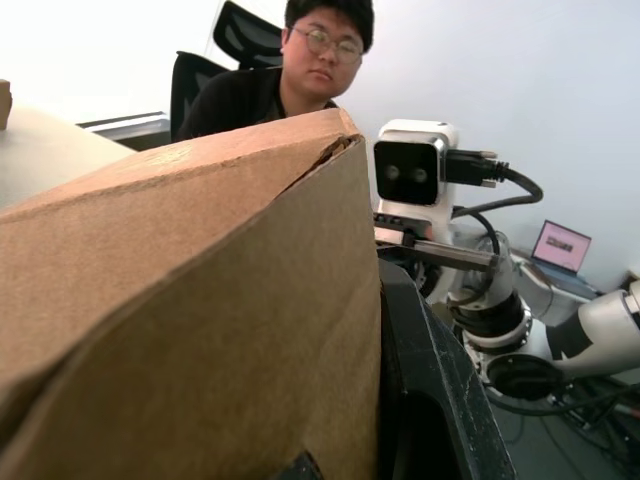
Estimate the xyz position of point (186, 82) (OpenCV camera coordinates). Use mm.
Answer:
(-349, -401, 1014)

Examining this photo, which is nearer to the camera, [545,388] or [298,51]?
[545,388]

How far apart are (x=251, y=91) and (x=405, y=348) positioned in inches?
36.93

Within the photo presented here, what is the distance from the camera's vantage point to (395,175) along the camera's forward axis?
0.778 feet

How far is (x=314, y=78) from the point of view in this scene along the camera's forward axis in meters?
0.888

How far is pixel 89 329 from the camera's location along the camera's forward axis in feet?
0.136

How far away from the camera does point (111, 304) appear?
0.054 meters

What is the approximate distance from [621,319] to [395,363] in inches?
14.37

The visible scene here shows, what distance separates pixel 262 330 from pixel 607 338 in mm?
390

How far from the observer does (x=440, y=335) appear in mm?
67

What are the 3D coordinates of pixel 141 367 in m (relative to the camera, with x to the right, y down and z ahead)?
(-0.019, 0.013, 0.040)

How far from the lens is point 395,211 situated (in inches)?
9.69

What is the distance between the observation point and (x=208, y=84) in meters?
0.915

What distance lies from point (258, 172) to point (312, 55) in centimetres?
90.4

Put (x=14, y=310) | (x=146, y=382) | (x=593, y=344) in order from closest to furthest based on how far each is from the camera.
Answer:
(x=146, y=382) → (x=14, y=310) → (x=593, y=344)

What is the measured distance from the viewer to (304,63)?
88.1 centimetres

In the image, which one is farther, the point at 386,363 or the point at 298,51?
the point at 298,51

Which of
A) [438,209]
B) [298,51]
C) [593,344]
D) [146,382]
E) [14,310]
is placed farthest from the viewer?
[298,51]

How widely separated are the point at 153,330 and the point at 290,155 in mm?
33

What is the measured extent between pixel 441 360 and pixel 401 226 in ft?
0.564

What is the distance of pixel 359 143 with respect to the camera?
64 mm

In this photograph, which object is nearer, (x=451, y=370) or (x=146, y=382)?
(x=146, y=382)

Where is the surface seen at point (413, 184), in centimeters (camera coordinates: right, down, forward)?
(5.4, -3.1, 23.2)
